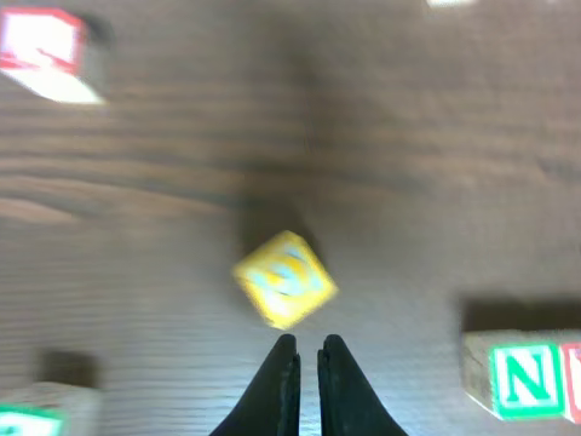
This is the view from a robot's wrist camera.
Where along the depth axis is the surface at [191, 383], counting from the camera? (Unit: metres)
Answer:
0.189m
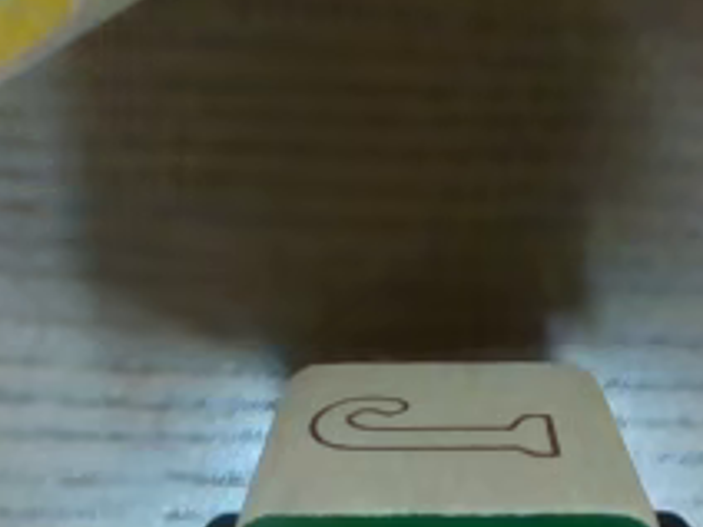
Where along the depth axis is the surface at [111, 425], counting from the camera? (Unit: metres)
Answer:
0.121m
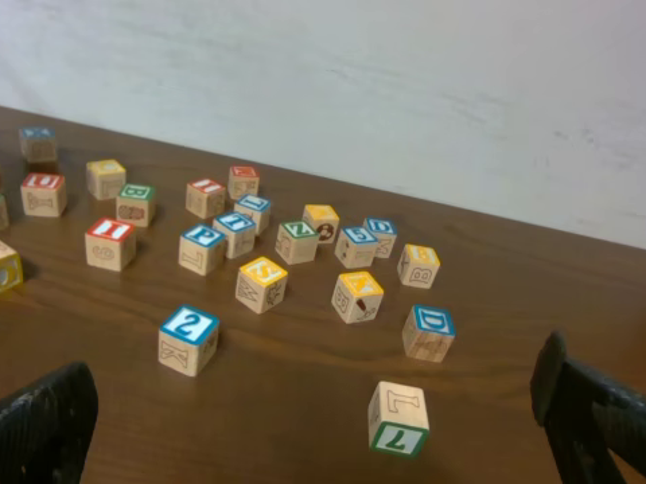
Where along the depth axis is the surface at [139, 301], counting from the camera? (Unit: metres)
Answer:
0.337m
